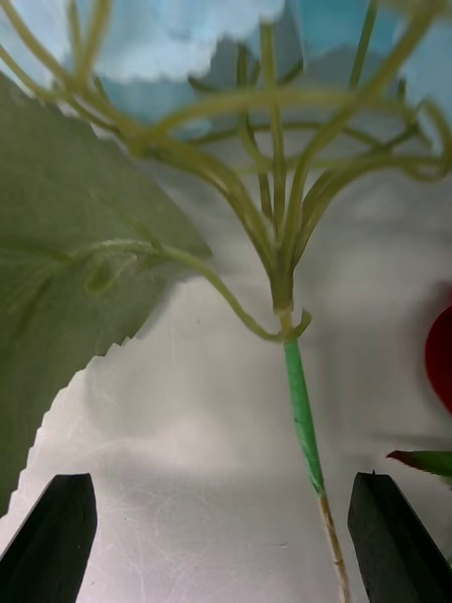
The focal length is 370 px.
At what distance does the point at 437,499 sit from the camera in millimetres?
123

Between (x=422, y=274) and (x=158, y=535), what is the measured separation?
0.414 ft

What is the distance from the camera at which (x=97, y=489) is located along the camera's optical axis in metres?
0.13

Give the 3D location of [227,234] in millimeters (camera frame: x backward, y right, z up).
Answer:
(-101, 1, 18)

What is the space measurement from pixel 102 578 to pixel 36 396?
93mm

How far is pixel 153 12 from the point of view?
0.278 feet

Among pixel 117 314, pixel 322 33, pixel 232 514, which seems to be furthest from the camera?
pixel 232 514

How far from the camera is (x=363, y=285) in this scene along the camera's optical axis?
4.06 inches

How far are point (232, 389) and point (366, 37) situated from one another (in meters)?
0.10

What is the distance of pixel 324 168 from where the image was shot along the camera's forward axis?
0.09 m

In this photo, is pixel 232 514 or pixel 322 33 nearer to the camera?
pixel 322 33

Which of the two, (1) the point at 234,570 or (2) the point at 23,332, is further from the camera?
(1) the point at 234,570

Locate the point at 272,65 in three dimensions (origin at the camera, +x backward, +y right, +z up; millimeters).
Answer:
(-87, 12, 57)

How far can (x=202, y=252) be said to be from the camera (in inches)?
4.04

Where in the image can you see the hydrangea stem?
(302,415)

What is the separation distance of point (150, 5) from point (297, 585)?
18.9 cm

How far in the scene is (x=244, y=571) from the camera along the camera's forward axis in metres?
0.14

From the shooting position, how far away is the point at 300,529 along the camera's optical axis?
0.425ft
